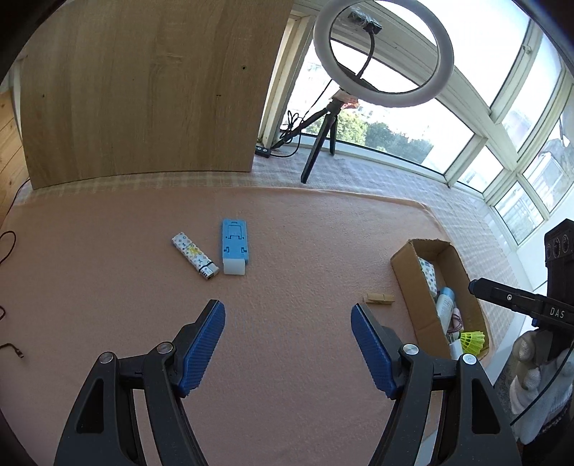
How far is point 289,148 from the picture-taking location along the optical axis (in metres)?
0.532

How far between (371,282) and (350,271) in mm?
45

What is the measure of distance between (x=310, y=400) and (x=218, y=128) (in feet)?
1.454

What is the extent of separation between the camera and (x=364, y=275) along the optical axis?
1.173 feet

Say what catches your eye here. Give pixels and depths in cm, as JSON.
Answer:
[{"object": "wooden board", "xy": [143, 89], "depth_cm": 23.8}, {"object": "wooden clothespin", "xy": [379, 298], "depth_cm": 32.4}, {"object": "blue folding phone stand", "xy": [234, 247], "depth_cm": 30.9}, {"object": "cardboard box", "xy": [405, 272], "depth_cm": 35.3}, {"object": "patterned lighter", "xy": [195, 255], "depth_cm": 27.8}, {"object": "tripod", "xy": [327, 124], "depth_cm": 41.3}]

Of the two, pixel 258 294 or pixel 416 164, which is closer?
pixel 258 294

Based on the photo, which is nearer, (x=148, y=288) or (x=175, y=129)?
(x=148, y=288)

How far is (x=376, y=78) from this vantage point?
0.424 meters

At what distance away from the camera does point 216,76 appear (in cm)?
27.1

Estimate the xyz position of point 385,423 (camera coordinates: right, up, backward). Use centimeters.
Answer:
(13.8, -25.3, -21.4)

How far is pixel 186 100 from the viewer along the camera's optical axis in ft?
0.932

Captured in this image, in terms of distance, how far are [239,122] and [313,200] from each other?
208 mm

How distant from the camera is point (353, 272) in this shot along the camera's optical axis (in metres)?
0.353

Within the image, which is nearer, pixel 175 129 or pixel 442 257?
pixel 175 129

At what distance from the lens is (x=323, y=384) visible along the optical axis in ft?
0.774

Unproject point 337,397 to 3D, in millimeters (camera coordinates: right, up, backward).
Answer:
(62, -195, -228)

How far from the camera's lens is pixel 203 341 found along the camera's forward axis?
0.264ft

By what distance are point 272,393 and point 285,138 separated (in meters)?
0.497
